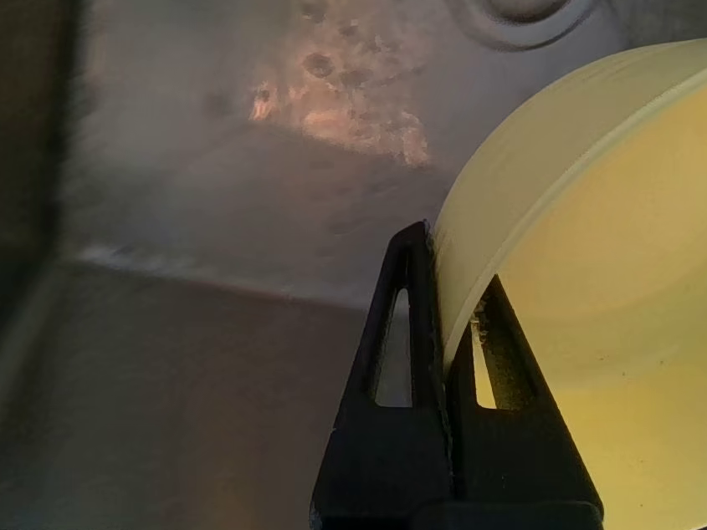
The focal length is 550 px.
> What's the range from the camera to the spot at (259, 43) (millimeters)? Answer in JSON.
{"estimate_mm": 343}
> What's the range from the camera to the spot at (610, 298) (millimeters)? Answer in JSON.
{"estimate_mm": 161}
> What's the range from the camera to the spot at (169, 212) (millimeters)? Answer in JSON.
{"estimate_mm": 374}
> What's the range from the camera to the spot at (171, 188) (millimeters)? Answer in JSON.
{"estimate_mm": 369}
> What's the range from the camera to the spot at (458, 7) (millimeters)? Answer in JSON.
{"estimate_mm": 359}
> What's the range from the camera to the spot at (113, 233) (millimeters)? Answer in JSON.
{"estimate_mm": 369}
